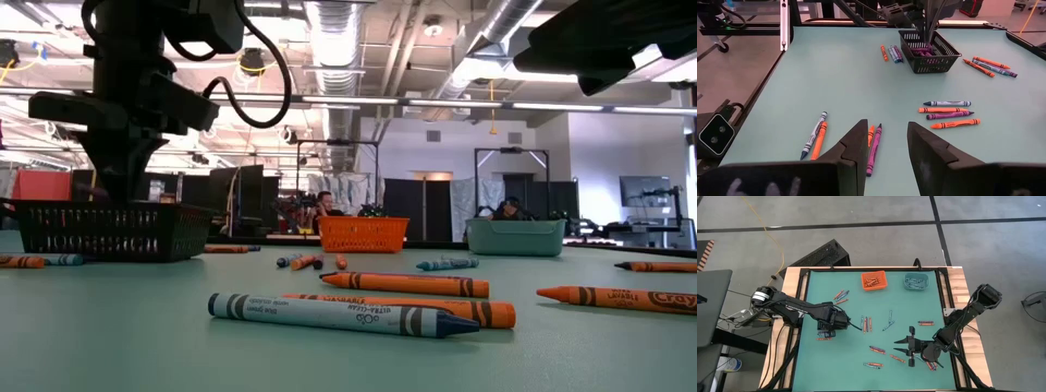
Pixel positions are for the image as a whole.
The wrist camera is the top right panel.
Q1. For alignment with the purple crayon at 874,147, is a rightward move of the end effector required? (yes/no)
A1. no

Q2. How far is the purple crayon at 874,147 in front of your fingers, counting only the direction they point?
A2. 11.8 centimeters

